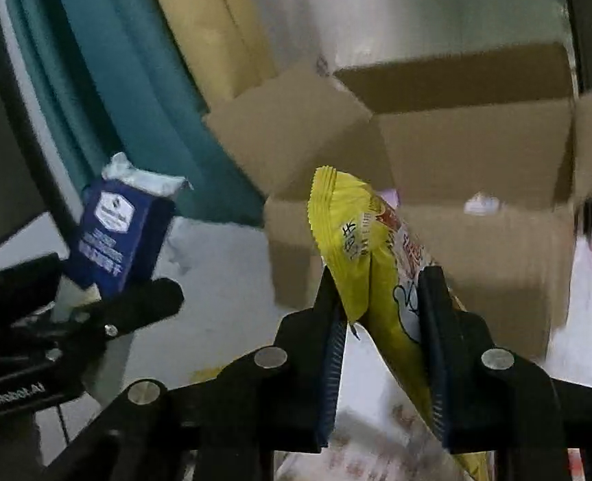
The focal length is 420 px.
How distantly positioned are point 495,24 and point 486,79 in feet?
0.347

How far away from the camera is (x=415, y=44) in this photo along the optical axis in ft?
1.626

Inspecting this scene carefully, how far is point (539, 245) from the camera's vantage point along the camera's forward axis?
25.0cm

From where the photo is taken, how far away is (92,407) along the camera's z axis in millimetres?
415

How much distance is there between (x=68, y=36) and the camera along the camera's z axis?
57.5 centimetres

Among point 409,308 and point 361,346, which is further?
point 361,346

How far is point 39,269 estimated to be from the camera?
0.207 meters

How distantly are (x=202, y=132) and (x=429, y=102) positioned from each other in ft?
0.970

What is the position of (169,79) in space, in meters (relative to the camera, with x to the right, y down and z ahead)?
(-0.168, -0.195, 0.496)

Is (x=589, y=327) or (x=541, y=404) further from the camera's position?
(x=589, y=327)

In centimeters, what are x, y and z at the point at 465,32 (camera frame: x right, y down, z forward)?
(20.7, -25.8, 45.1)

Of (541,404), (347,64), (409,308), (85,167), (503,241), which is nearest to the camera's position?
(541,404)

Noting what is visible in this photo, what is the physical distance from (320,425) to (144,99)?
605 mm

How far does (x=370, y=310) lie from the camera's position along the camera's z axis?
10.6 centimetres

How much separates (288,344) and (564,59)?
39.1cm

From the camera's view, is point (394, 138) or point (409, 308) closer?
point (409, 308)

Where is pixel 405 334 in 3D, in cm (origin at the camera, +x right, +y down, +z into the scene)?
(2.7, 2.4, 10.3)

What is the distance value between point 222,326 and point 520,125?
1.367 ft

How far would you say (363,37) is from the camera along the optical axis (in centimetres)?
52.6

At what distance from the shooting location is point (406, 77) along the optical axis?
43.0cm

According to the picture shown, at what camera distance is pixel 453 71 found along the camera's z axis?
39.4 cm

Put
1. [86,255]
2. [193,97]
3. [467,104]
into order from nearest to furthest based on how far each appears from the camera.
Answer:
[86,255], [467,104], [193,97]

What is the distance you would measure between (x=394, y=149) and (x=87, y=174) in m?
0.522
